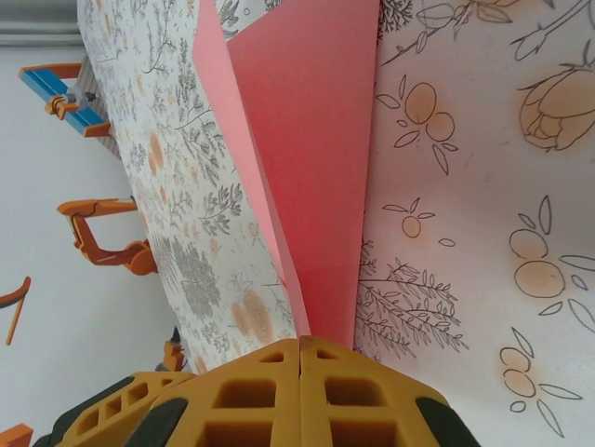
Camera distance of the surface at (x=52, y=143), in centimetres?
60.2
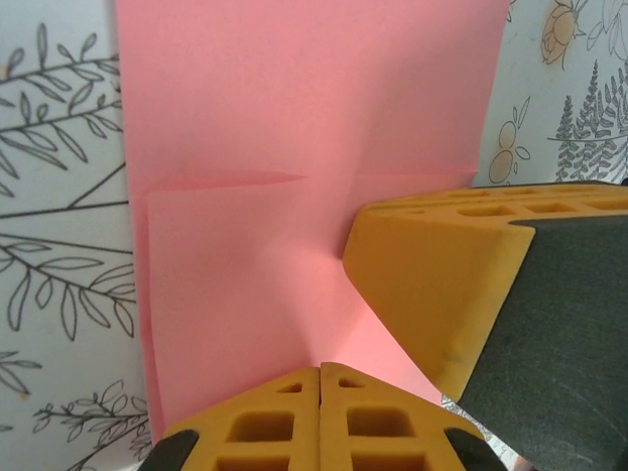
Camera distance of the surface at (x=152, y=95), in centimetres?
6.3
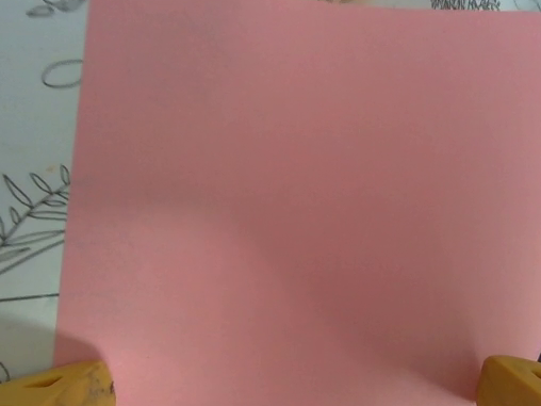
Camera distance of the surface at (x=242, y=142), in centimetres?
9.7
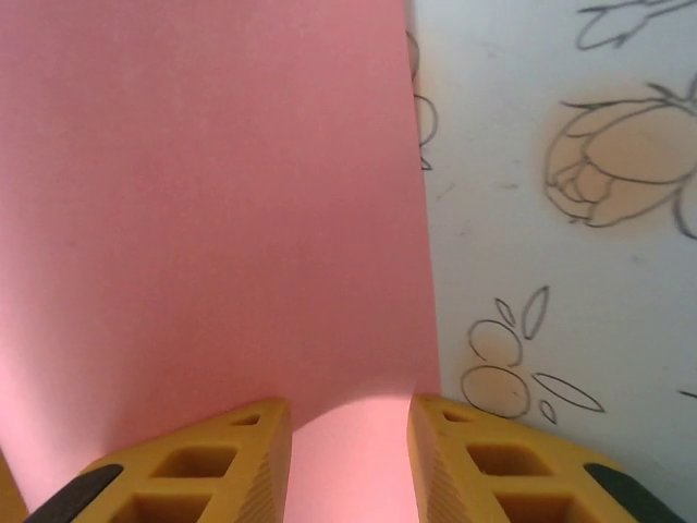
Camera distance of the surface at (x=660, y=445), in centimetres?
6.5
